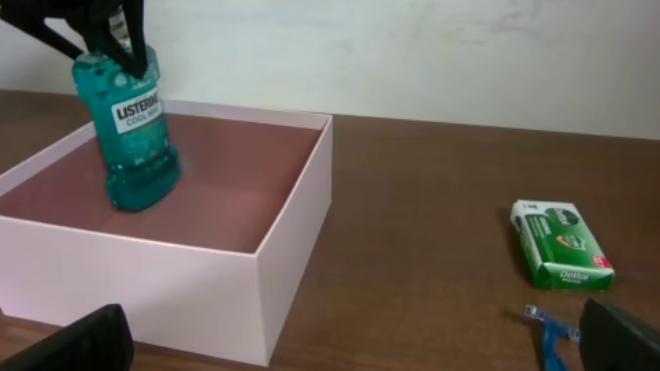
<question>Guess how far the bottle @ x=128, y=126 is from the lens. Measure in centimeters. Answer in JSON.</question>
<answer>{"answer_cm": 36.3}</answer>
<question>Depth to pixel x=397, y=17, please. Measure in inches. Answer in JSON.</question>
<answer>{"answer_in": 21.7}</answer>
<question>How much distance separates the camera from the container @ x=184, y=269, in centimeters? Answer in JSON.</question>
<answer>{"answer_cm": 25.2}</answer>
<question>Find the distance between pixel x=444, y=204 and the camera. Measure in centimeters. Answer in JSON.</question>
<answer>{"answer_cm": 44.2}</answer>
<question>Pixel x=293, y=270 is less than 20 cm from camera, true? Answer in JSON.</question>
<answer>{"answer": false}</answer>
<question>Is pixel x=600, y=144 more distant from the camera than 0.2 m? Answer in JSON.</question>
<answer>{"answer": true}</answer>
